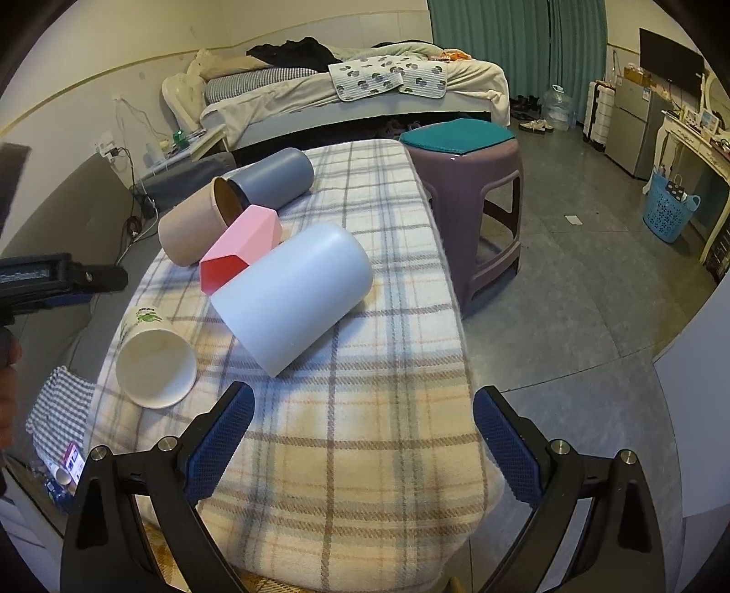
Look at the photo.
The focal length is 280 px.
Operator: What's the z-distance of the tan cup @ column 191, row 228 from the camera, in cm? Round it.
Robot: roughly 25 cm
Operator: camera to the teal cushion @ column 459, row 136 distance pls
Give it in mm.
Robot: roughly 539 mm
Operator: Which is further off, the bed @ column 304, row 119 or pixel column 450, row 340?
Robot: the bed @ column 304, row 119
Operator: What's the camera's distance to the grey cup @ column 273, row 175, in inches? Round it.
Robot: roughly 12 in
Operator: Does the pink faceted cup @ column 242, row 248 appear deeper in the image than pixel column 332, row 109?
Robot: nope
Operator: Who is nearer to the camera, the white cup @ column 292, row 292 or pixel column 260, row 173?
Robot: the white cup @ column 292, row 292
